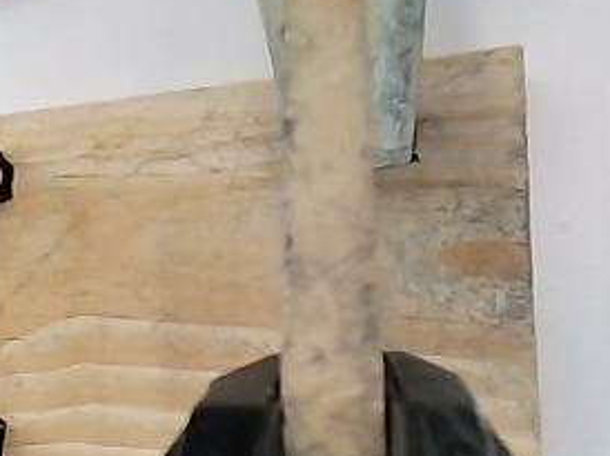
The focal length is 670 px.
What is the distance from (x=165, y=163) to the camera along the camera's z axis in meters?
0.183

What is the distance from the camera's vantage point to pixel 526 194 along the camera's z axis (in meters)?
0.176

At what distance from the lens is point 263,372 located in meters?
0.078

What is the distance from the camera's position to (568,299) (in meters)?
0.186

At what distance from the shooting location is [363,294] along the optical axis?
0.073m

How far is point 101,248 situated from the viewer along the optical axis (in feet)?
0.605

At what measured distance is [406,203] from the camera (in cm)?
18.0

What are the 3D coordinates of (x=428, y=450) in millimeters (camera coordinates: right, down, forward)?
(12, 22, 63)

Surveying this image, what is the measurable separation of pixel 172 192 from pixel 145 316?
0.034 m

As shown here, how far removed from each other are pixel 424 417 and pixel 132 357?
122 mm

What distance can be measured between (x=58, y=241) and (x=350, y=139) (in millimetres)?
139

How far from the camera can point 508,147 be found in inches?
7.09

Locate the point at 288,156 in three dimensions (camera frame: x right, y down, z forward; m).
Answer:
(-0.002, -0.008, 0.076)

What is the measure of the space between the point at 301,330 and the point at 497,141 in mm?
125

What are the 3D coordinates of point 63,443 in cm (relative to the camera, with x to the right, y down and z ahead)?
(-6.6, 6.0, 18.1)

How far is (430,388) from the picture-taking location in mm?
72

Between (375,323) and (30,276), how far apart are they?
0.153m

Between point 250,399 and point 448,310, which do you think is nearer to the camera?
point 250,399

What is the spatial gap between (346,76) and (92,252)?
127 millimetres
